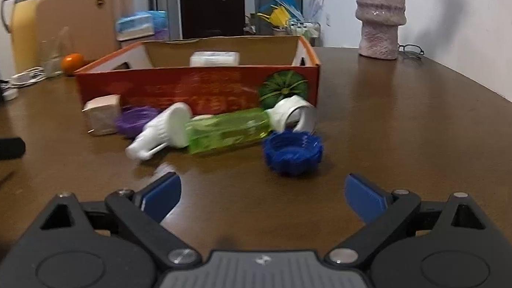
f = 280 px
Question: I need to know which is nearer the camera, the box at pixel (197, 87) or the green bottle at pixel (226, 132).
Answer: the green bottle

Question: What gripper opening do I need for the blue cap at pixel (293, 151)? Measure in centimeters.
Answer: Roughly 5 cm.

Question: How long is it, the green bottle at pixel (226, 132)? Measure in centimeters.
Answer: I make the green bottle at pixel (226, 132) about 8 cm.

